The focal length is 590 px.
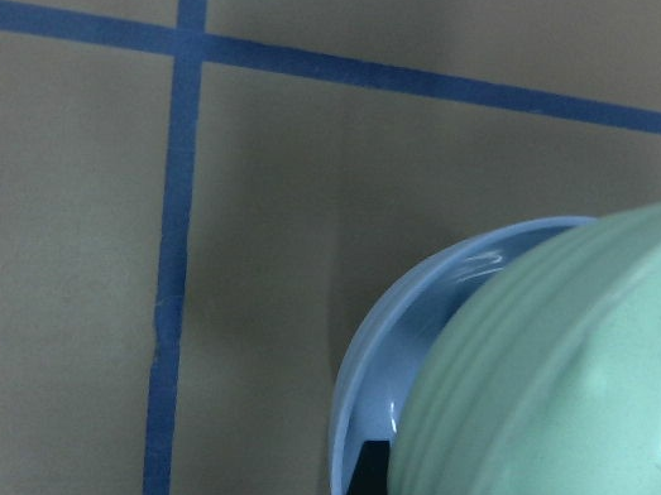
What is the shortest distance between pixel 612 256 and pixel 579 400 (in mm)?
70

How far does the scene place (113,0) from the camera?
20.8 centimetres

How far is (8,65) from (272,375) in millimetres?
144

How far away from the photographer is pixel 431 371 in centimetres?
12.8

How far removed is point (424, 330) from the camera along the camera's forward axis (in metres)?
0.229

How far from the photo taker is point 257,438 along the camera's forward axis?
23.3 centimetres

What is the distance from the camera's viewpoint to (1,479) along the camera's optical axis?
212mm

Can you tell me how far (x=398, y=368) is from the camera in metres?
0.228

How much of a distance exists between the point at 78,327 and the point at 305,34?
0.137 meters

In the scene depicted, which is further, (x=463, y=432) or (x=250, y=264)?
(x=250, y=264)

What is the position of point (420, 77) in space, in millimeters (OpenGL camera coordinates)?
(36, 68, -236)

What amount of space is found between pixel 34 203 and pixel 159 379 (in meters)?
0.077

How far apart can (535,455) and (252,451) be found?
0.117 meters

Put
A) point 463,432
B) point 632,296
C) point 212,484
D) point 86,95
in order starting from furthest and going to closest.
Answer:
point 212,484
point 86,95
point 632,296
point 463,432

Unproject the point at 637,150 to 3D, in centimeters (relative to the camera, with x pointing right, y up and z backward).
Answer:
(13.9, 4.4, -26.3)

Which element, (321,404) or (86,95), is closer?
(86,95)

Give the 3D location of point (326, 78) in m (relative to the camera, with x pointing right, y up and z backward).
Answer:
(-0.001, 0.065, -0.227)

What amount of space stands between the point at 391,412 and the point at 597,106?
0.524 ft

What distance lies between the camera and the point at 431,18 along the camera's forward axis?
0.235 metres

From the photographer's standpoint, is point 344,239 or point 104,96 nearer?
point 104,96

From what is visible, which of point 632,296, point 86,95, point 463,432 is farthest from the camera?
point 86,95

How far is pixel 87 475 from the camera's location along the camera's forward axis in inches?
8.63

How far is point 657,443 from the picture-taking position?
0.161 meters
